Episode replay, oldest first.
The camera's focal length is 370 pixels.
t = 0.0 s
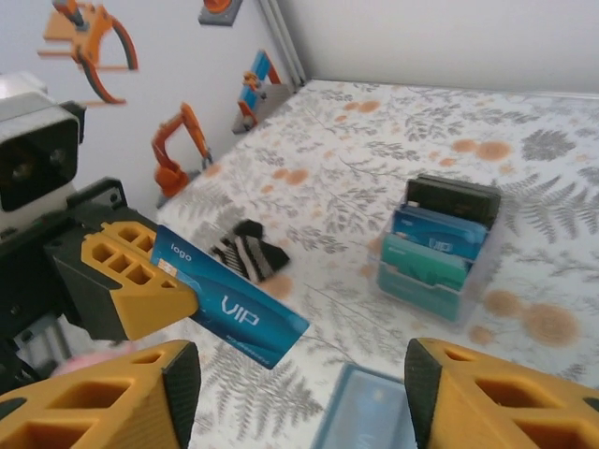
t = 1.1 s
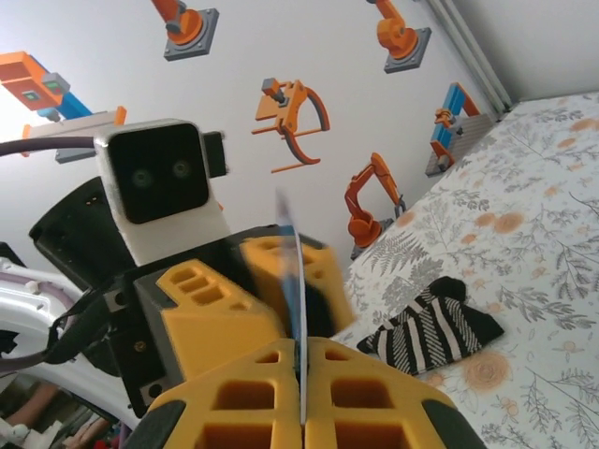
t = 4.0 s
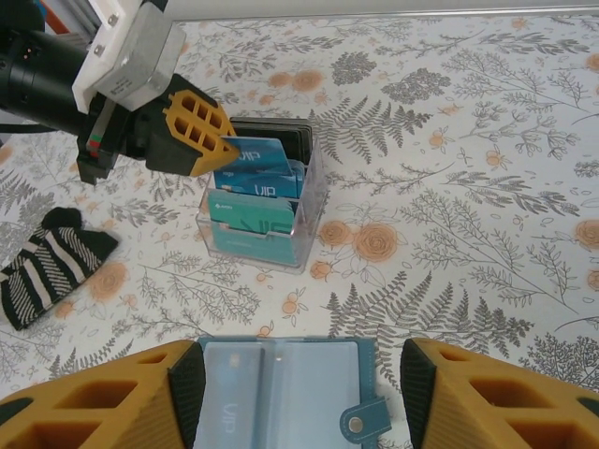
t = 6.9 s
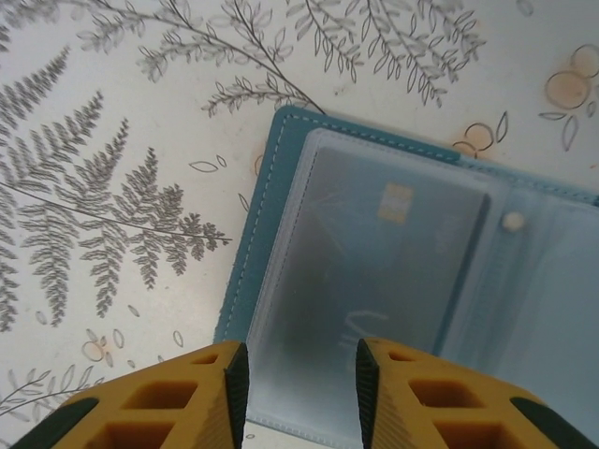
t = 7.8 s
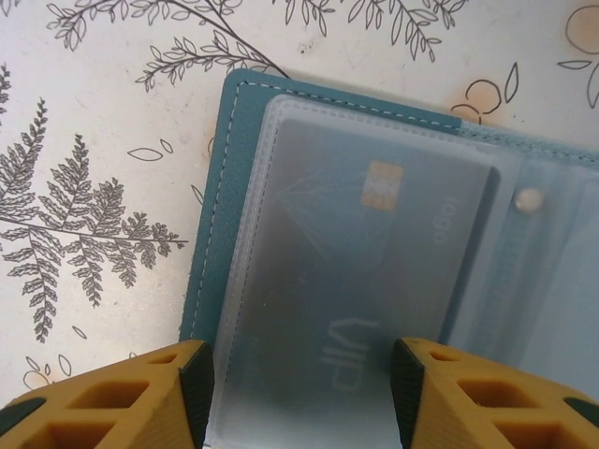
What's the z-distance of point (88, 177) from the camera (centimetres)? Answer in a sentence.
It's roughly 10.0 cm from the lens.
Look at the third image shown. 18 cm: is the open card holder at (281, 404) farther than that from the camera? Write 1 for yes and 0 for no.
1
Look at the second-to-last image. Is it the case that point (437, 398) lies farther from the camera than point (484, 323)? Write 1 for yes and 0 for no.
0
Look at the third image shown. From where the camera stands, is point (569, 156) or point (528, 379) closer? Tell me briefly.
Going with point (528, 379).
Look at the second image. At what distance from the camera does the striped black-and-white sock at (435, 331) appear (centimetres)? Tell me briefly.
Close to 43.3 cm.
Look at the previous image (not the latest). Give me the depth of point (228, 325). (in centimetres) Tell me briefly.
Looks like 12.2 cm.
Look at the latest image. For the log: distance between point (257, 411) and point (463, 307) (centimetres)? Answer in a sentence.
My estimate is 6.2 cm.
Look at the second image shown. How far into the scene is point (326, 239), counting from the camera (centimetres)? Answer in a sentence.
I'd say 78.8 cm.
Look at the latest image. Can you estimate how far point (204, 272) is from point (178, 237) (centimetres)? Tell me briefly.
Looks like 1.3 cm.
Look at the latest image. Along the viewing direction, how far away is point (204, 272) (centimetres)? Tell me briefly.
9.8 cm or so.
